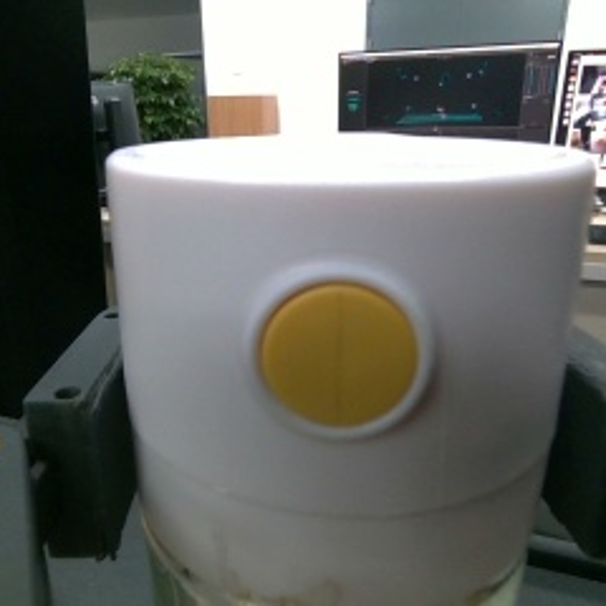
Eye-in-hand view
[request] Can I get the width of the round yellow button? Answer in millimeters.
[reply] 17 millimetres
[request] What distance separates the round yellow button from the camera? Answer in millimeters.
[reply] 58 millimetres
